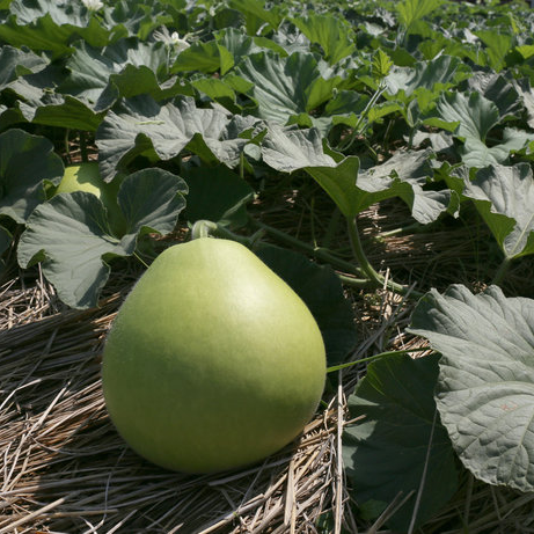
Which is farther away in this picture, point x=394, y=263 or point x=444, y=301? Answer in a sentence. Given point x=394, y=263 and point x=444, y=301, the farther one from the lens is point x=394, y=263.
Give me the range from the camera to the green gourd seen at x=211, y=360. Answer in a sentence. The camera's distance to the green gourd seen at x=211, y=360 comes out to 109.6 centimetres.
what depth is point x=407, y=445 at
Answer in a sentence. The estimated depth of point x=407, y=445 from the camera is 117.0 centimetres.
